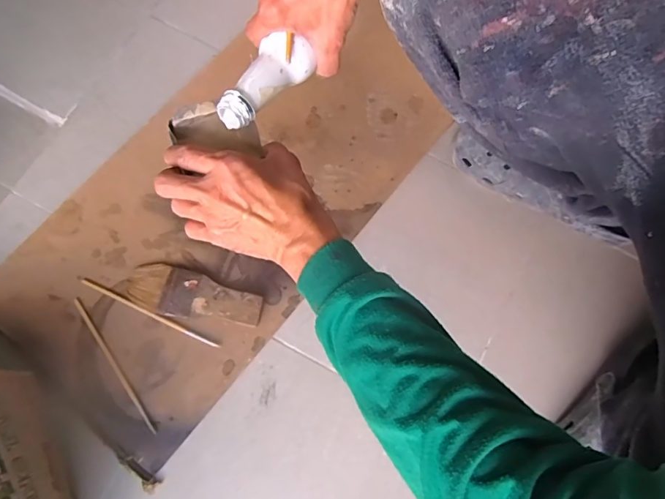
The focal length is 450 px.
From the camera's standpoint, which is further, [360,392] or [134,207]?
[134,207]

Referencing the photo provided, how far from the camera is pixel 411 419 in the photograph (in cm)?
25.0

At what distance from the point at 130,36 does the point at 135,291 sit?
364mm

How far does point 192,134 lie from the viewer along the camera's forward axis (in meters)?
0.430

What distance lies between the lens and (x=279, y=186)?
0.355 meters

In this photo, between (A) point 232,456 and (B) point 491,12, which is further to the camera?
(A) point 232,456

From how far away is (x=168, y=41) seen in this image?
24.26 inches

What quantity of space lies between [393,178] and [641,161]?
11.65 inches

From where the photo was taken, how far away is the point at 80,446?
1.588 ft

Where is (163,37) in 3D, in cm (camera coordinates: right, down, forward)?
(-23.3, -29.2, 62.0)

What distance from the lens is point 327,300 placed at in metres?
0.311

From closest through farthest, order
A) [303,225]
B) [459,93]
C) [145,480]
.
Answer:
[459,93], [303,225], [145,480]

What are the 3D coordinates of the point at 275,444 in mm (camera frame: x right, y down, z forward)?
(-63, 214, 496)

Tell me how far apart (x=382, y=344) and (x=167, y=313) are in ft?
1.020

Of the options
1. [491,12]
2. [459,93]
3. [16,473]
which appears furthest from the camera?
[16,473]

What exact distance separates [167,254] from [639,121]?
467 mm

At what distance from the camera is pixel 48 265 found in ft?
1.720

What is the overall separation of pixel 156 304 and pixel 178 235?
8.6 cm

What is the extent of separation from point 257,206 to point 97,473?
35.7 centimetres

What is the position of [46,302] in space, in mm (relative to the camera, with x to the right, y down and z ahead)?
(-325, 60, 511)

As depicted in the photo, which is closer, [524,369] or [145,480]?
[145,480]

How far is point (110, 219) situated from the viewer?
21.18 inches

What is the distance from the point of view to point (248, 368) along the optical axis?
1.684 ft
